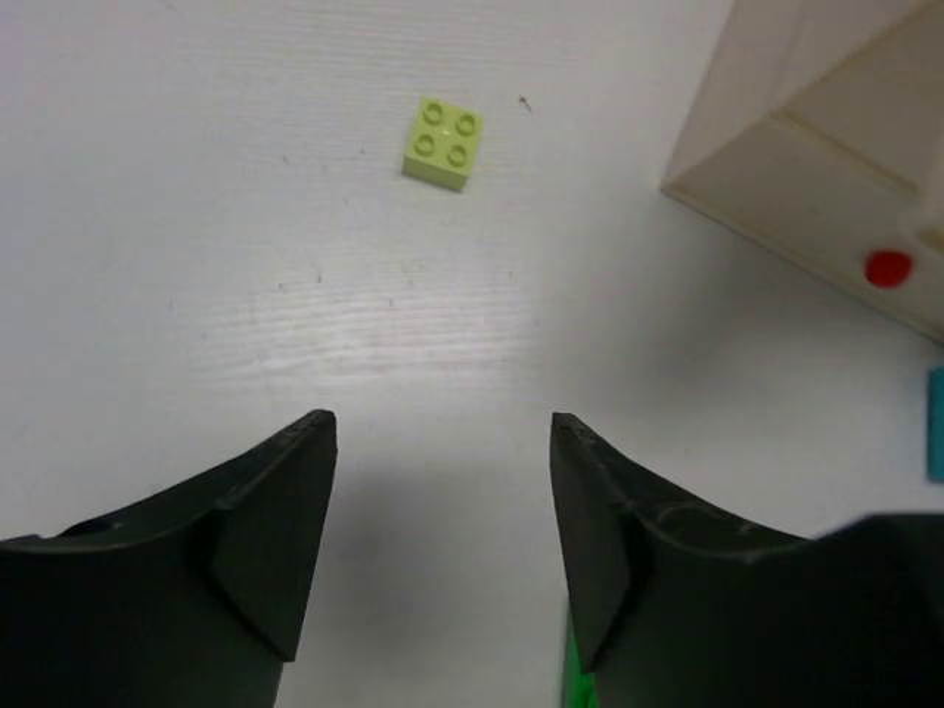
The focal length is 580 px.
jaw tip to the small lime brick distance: 16.8 cm
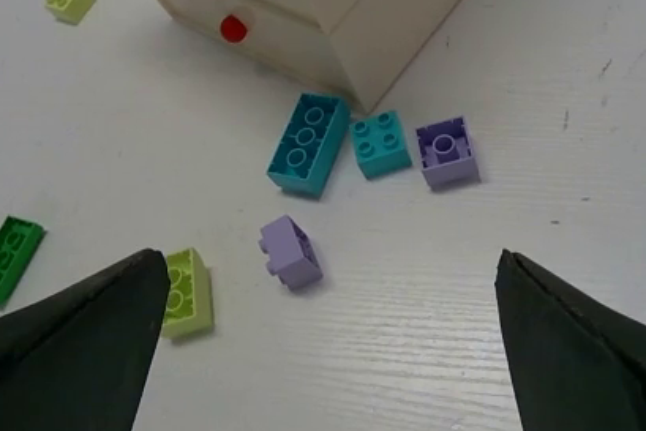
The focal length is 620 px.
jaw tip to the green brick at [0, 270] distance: 39.9 cm
